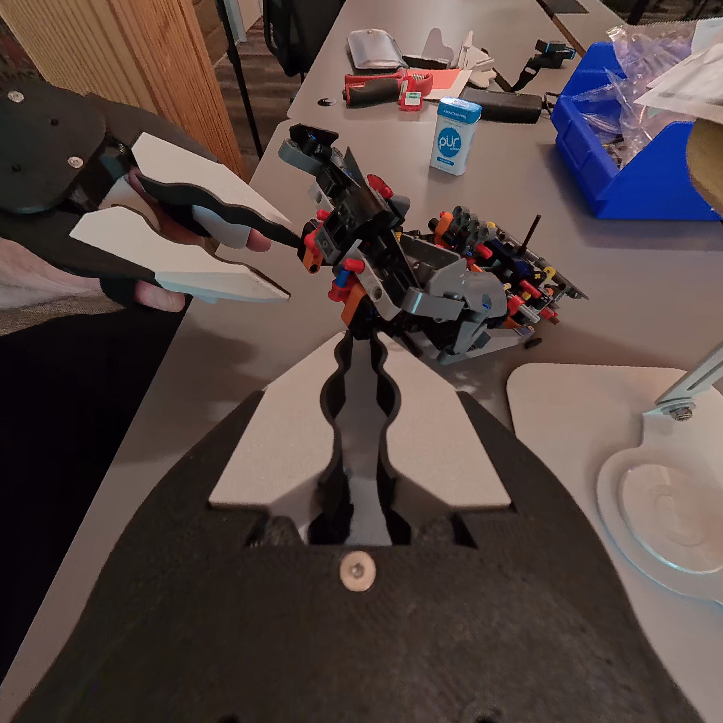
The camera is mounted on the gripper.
Operator: pixel (661, 324) or pixel (356, 271) nearer to camera
Robot: pixel (356, 271)
Operator: For this image, determine the depth of pixel (516, 96). Use mm.
Robot: 501
Operator: Distance, pixel (16, 59) to pixel (337, 282) in mm?
Robot: 3120
Operator: Given pixel (337, 282) and pixel (130, 70), return the one farther from the camera.
Robot: pixel (130, 70)
